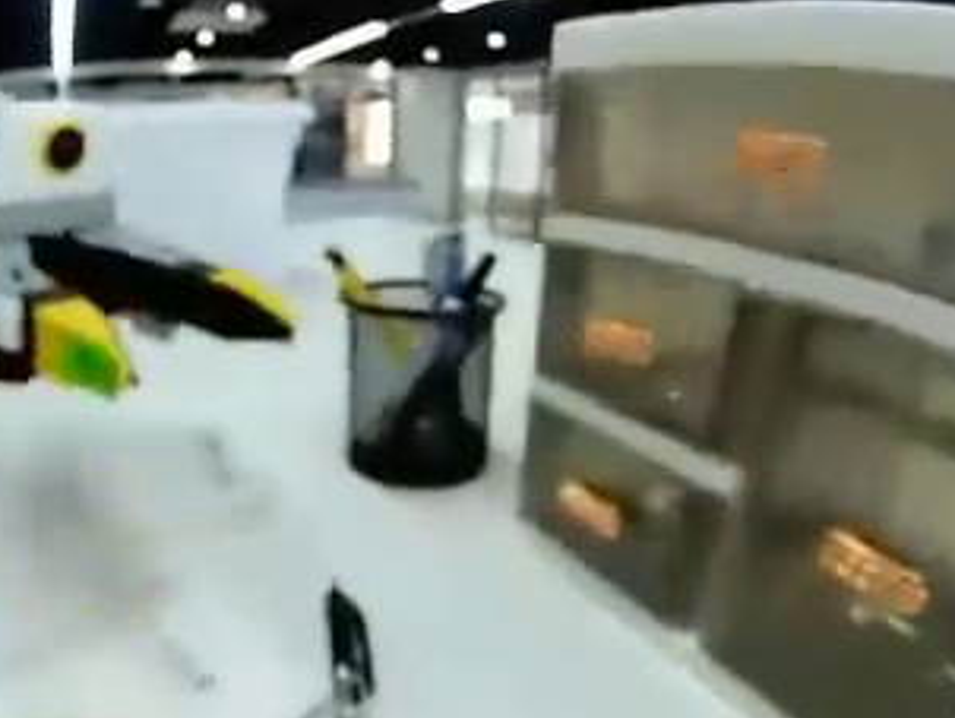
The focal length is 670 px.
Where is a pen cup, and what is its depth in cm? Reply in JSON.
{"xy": [422, 359], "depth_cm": 32.8}
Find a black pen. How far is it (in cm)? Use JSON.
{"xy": [352, 681], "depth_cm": 20.6}
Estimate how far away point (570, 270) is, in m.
0.253
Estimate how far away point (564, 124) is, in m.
0.238
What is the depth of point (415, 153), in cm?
524.7
